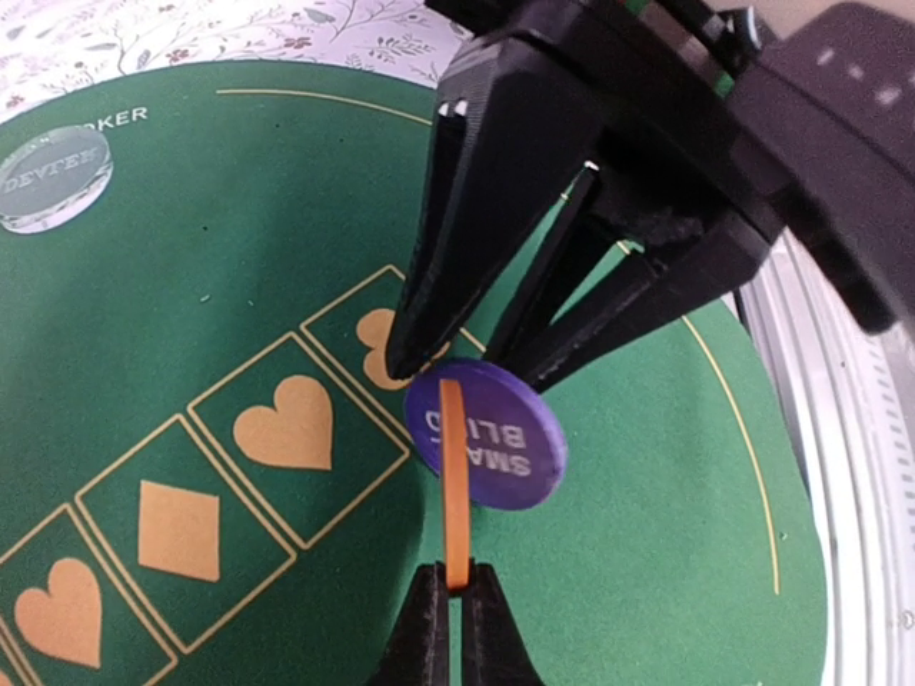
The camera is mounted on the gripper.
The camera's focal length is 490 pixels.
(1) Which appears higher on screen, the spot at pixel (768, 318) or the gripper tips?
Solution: In the picture, the spot at pixel (768, 318) appears higher than the gripper tips.
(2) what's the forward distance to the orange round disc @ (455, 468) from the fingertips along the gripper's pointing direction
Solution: 0.015 meters from the fingertips.
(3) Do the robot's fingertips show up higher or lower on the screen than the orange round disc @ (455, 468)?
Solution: In the photo, the robot's fingertips appear lower than the orange round disc @ (455, 468).
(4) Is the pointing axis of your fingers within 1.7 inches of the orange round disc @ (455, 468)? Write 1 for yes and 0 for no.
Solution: 1
